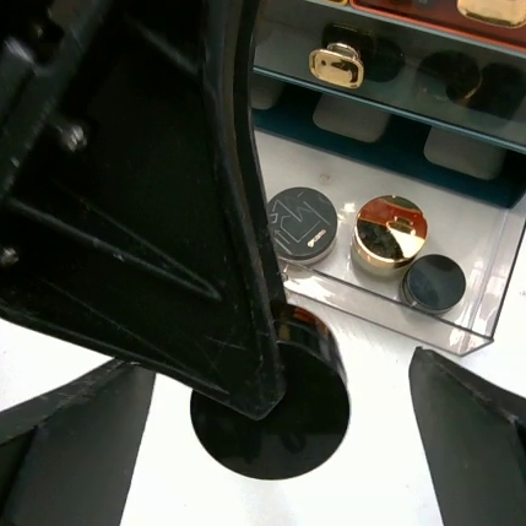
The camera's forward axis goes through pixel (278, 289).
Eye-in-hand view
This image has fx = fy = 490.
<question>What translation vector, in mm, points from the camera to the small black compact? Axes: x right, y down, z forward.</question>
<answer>[118, -6, 367]</answer>
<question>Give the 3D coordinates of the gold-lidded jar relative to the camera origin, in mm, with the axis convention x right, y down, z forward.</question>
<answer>[83, -41, 366]</answer>
